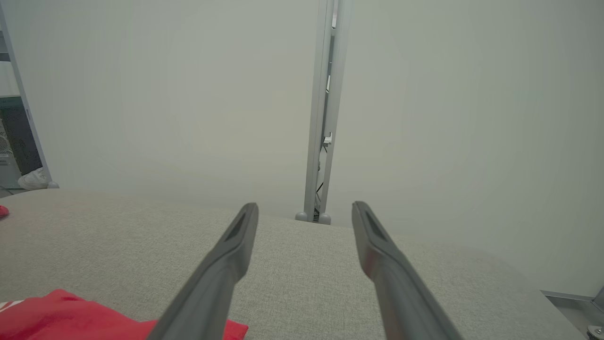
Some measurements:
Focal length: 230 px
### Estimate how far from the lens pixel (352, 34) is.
It's 58.0cm away.

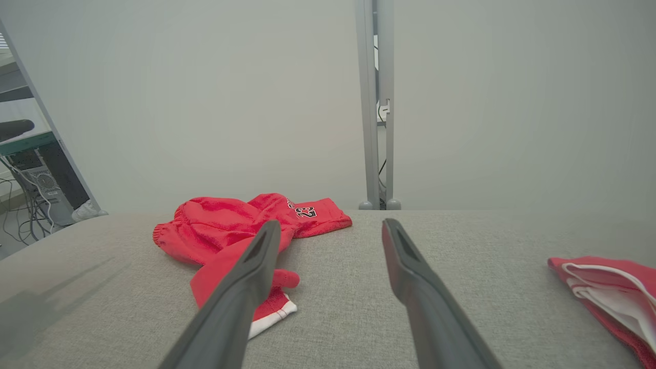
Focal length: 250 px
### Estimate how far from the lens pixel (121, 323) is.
It's 23.7cm away.

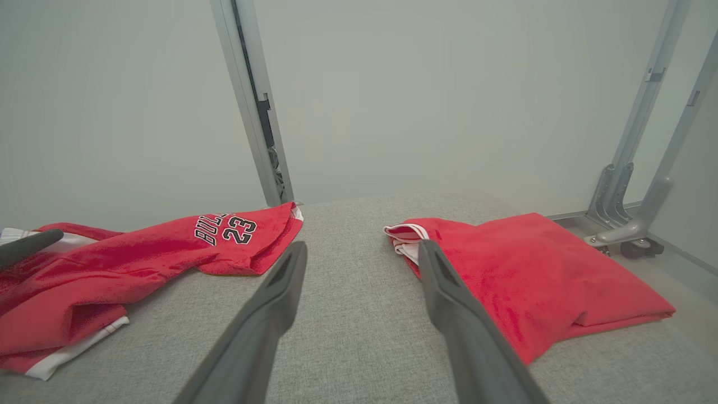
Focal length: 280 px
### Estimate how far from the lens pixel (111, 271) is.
It's 23.5cm away.

